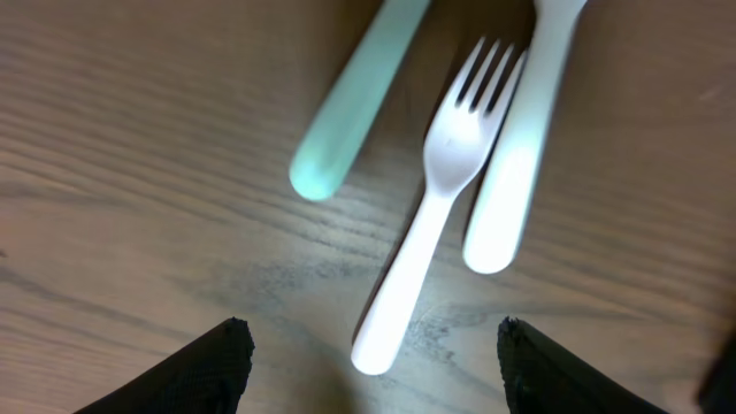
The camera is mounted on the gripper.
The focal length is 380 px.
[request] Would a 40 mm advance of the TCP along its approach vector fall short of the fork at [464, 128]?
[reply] yes
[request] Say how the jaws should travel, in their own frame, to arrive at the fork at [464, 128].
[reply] It's 37 mm right, 36 mm up and 75 mm forward.
